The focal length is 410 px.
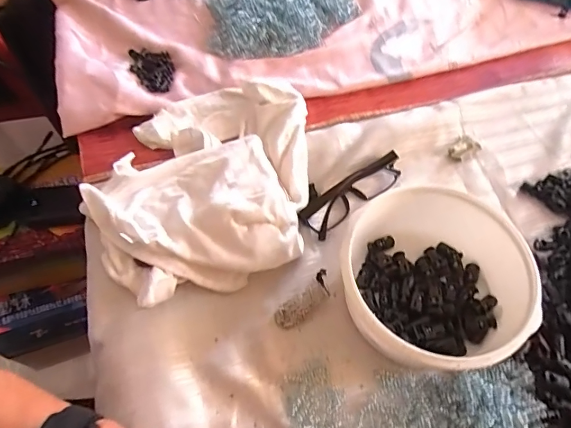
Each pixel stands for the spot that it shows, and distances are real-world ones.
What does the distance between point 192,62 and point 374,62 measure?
0.814ft

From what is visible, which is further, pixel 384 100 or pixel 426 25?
pixel 426 25

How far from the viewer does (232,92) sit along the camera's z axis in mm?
534

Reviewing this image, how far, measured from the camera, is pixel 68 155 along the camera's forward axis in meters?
0.875

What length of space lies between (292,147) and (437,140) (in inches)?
6.93

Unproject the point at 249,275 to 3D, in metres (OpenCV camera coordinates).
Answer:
(-0.035, 0.061, 0.404)

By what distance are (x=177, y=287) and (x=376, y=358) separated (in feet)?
0.646

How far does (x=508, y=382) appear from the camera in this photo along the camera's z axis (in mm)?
338

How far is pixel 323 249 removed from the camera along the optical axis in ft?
1.385

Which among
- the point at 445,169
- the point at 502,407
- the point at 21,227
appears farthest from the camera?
the point at 21,227

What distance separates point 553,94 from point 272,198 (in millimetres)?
438

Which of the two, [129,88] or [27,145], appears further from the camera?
[27,145]

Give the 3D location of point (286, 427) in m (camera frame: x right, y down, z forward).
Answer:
(0.001, 0.175, 0.332)

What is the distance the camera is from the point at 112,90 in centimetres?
52.7

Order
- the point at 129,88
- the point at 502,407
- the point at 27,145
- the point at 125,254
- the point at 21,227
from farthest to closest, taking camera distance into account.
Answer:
the point at 27,145, the point at 21,227, the point at 129,88, the point at 125,254, the point at 502,407

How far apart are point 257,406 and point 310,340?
72 mm

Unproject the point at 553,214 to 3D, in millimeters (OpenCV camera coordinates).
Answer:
(297, 0, 443)

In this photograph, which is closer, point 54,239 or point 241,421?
point 241,421

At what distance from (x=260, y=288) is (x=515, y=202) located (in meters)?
0.303

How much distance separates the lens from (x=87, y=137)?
1.678 feet

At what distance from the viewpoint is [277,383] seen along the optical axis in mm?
355

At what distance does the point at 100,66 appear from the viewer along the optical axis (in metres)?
0.552

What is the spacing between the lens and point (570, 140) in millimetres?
501
